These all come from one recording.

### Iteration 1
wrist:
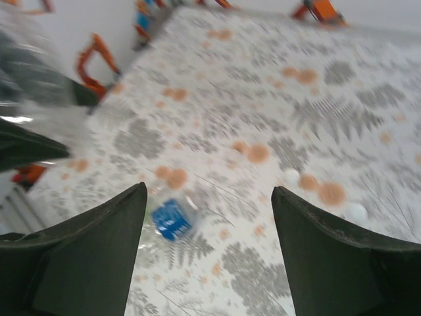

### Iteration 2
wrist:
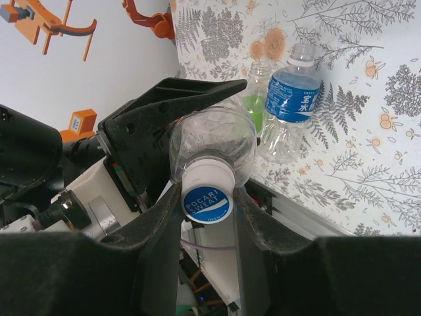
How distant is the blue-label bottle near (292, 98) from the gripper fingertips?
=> 0.213m.
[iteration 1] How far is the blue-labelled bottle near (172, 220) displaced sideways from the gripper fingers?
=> Left: 0.064m.
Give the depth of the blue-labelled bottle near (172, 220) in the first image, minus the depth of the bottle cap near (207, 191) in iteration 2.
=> 0.300m.
